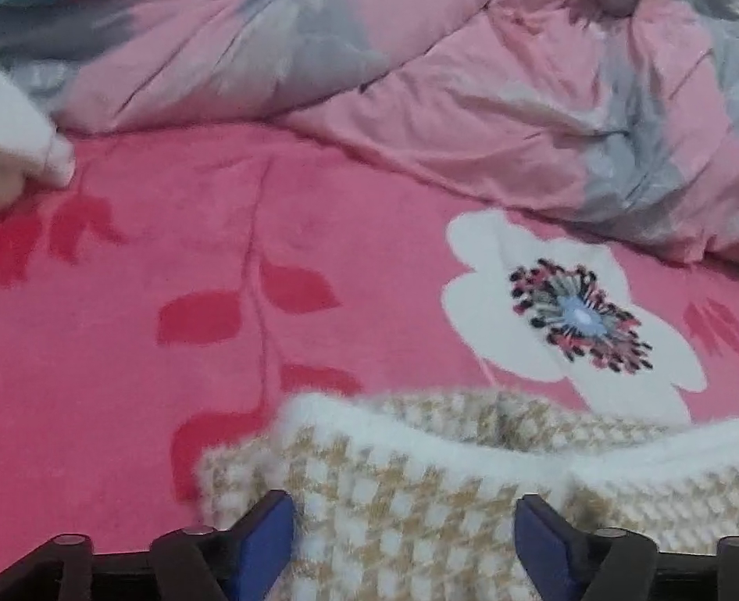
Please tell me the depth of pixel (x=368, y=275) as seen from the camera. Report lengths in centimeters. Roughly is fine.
38 centimeters
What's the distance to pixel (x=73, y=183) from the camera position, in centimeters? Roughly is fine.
35 centimeters
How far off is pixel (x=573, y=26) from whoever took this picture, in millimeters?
636 millimeters
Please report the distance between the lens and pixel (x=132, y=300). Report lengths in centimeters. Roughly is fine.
28 centimeters
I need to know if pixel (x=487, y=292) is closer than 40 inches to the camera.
Yes
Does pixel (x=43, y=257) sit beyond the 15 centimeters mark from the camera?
Yes
